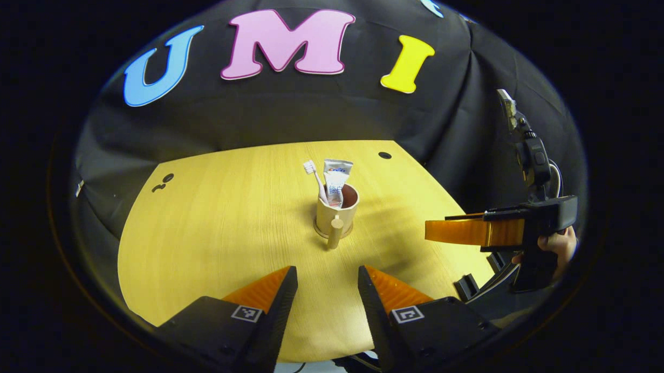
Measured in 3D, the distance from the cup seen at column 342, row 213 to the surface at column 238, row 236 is 22.7 centimetres.
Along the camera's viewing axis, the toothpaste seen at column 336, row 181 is 30.9 centimetres out.
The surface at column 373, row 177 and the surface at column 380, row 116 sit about 29.8 centimetres from each other.
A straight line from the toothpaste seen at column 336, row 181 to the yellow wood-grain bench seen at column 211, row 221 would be 31.1 centimetres long.
